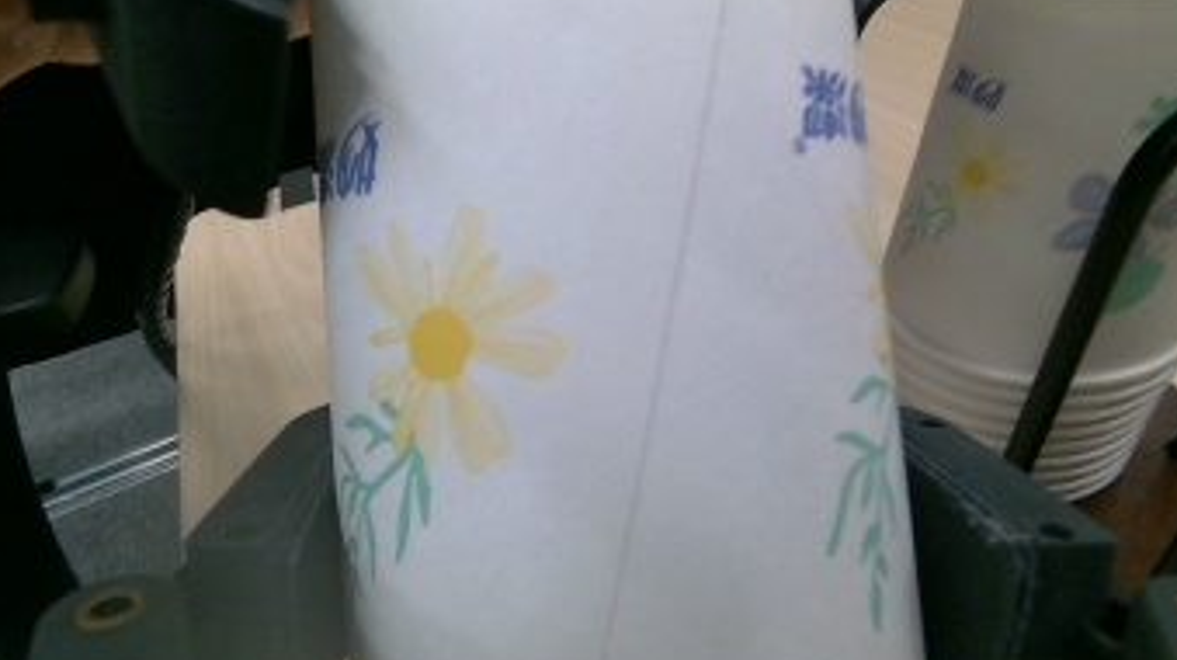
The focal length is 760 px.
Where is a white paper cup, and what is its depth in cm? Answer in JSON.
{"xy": [637, 630], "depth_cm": 6.4}
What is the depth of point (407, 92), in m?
0.065
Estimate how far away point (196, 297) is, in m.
0.363
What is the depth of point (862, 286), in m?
0.070
